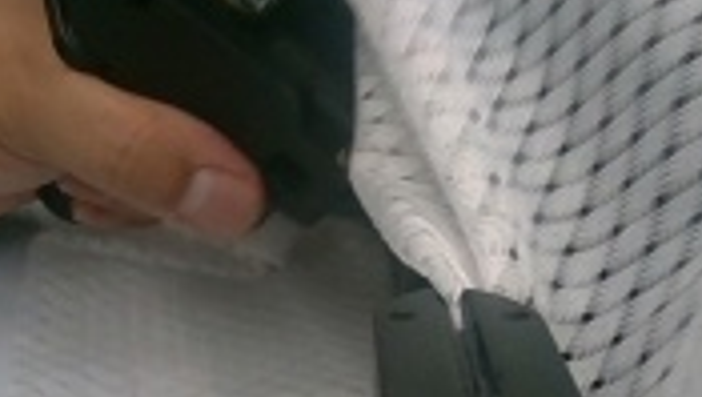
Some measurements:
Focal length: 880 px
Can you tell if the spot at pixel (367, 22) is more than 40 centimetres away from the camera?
No
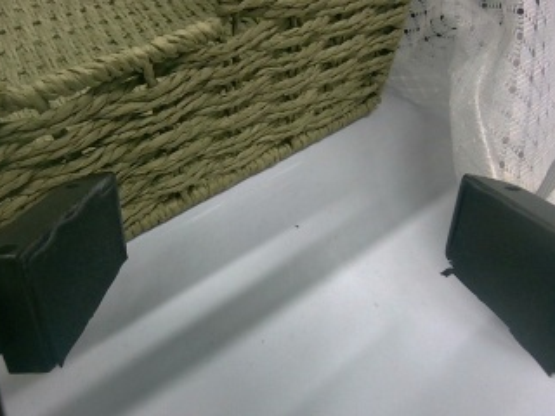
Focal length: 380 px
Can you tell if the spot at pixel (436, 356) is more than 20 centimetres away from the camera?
No
